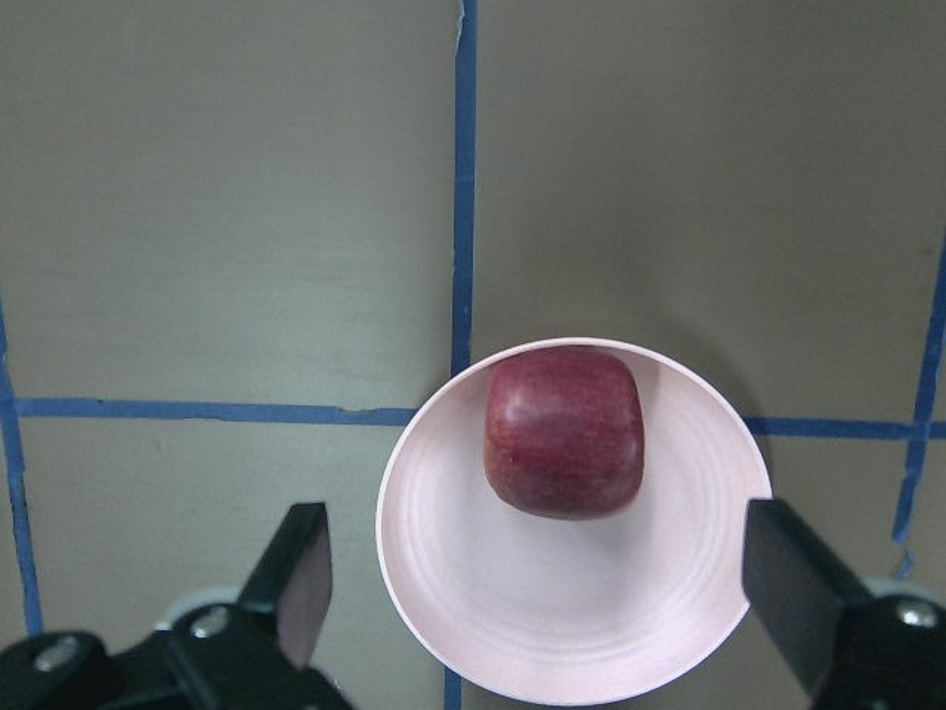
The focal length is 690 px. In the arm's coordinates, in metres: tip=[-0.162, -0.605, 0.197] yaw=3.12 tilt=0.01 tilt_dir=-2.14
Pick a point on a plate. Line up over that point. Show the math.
Plate: pixel (553, 613)
Where the gripper would land: (518, 383)
Offset right in the picture ≈ 0.021 m
Offset up in the picture ≈ -0.145 m
Picture right, in the arm's axes = (cos(yaw), sin(yaw)) = (cos(3.12), sin(3.12)) = (-1.000, 0.022)
Picture up, in the arm's axes = (-sin(yaw), cos(yaw)) = (-0.022, -1.000)
Move = offset right * picture right + offset up * picture up = 0.021 * (-1.000, 0.022) + (-0.145) * (-0.022, -1.000) = (-0.018, 0.145) m
New position = tip + move = (-0.162, -0.605) + (-0.018, 0.145) = (-0.180, -0.460) m
Distance to move = sqrt((-0.018)^2 + 0.145^2) = 0.146 m
Lined up to begin with (within 0.02 m)? 0.146 >= 0.02, so no
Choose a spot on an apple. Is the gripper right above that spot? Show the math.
Apple: pixel (563, 451)
Where the gripper would land: (518, 383)
Offset right in the picture ≈ 0.018 m
Offset up in the picture ≈ -0.025 m
Picture right, in the arm's axes = (cos(yaw), sin(yaw)) = (cos(3.12), sin(3.12)) = (-1.000, 0.022)
Picture up, in the arm's axes = (-sin(yaw), cos(yaw)) = (-0.022, -1.000)
Move = offset right * picture right + offset up * picture up = 0.018 * (-1.000, 0.022) + (-0.025) * (-0.022, -1.000) = (-0.017, 0.025) m
New position = tip + move = (-0.162, -0.605) + (-0.017, 0.025) = (-0.179, -0.580) m
Distance to move = sqrt((-0.017)^2 + 0.025^2) = 0.030 m
Lined up (within 0.02 m)? 0.030 >= 0.02, so no
